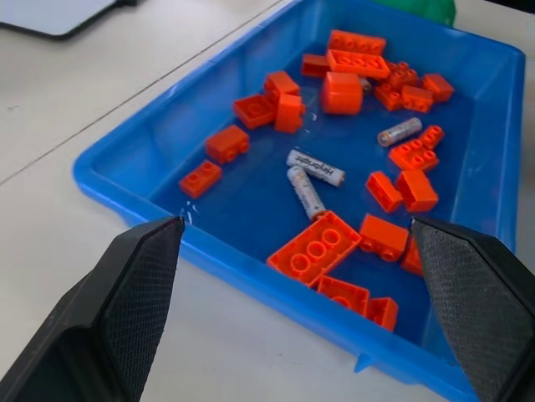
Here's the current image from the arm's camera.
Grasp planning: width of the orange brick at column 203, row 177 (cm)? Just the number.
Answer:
1.7
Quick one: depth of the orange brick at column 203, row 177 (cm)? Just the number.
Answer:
23.7
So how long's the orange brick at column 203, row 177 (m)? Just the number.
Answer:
0.031
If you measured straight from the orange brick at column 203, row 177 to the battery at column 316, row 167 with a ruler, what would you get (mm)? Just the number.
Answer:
84
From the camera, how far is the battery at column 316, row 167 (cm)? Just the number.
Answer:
25.0
